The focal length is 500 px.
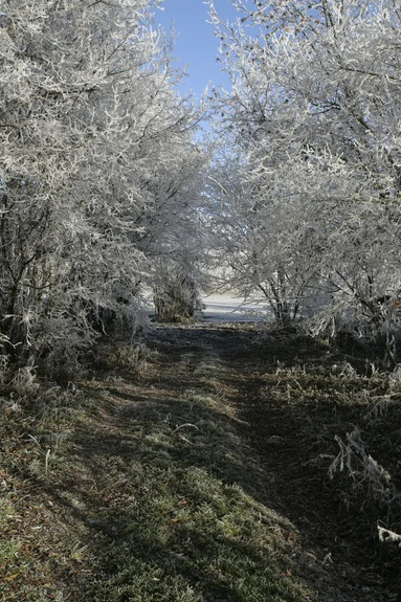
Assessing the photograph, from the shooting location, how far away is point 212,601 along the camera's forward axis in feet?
10.4

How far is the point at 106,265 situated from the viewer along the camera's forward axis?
25.5 feet

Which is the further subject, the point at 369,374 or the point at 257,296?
the point at 257,296

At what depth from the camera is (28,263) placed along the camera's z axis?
6.66 m

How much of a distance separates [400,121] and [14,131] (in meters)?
3.90

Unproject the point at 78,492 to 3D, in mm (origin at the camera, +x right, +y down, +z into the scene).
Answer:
(-1068, 1670, 4369)

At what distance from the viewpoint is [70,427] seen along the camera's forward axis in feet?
18.6

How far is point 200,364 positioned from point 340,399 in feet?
11.3

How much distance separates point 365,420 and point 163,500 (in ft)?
10.7

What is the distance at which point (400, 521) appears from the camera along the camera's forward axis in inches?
170

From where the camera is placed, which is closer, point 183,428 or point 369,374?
point 183,428

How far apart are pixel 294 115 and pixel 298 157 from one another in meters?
1.31

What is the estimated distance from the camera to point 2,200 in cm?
626

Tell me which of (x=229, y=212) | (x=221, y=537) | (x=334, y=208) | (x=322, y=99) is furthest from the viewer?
(x=229, y=212)

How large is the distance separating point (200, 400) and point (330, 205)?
3.20m

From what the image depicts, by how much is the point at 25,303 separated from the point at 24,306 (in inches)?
1.9

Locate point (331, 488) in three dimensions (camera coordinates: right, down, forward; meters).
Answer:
(1.31, 1.88, 5.04)

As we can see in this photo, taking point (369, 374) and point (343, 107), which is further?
point (369, 374)

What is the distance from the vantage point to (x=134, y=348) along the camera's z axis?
32.7ft

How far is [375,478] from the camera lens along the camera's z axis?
4778 mm

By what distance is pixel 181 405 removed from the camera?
6.86m

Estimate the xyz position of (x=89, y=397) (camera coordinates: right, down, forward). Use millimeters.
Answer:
(-1526, 1324, 6901)

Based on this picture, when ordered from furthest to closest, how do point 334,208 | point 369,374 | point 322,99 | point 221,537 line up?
1. point 369,374
2. point 322,99
3. point 334,208
4. point 221,537
